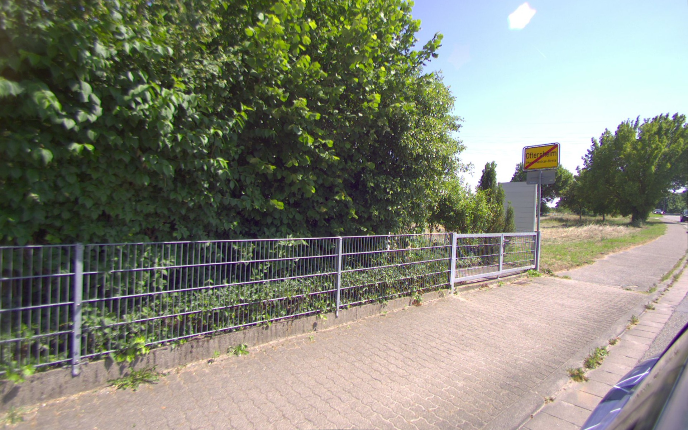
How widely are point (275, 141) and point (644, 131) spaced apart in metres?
56.5

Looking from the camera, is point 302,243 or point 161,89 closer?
point 161,89

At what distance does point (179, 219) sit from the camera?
11.0 feet

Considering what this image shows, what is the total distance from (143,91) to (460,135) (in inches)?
189

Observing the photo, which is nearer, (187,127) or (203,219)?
(187,127)

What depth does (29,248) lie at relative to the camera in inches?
102

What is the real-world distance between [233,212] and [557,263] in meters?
8.47

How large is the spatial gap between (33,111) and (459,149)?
5164mm

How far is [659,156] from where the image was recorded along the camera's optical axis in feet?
132

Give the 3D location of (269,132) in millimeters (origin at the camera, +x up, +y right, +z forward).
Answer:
(713, -660, 3364)

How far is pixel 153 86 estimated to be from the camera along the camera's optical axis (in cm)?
240

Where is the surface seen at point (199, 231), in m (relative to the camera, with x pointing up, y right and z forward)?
(-0.21, -1.48, 3.75)

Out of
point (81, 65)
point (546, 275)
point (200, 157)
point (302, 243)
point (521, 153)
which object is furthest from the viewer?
point (521, 153)

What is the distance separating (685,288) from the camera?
719cm

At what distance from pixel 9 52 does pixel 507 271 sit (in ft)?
25.6

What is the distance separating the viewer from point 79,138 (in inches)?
97.2

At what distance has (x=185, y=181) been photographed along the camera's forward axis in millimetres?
3205

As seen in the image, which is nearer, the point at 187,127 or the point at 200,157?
the point at 187,127

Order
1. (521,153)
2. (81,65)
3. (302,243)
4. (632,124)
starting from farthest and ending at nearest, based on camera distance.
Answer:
1. (632,124)
2. (521,153)
3. (302,243)
4. (81,65)

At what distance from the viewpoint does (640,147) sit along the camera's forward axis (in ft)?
140

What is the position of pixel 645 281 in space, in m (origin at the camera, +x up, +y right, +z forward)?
(-1.45, 6.50, 7.54)

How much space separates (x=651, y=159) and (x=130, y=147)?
180ft

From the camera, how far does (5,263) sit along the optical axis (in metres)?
2.47
